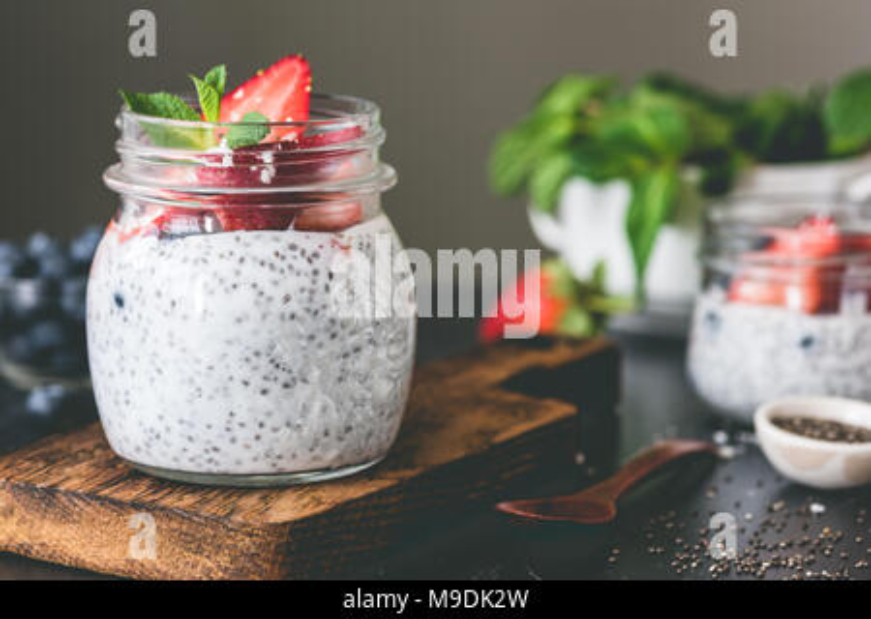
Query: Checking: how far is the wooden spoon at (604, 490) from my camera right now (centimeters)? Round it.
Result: roughly 52 cm
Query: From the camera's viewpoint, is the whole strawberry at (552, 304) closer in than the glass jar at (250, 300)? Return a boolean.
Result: false
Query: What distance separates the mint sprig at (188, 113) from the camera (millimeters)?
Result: roughly 473 mm
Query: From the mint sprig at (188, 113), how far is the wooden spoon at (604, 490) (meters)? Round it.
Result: roughly 0.16 m
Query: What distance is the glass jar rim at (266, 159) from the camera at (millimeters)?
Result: roughly 461 mm
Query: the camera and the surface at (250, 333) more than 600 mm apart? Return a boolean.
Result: false
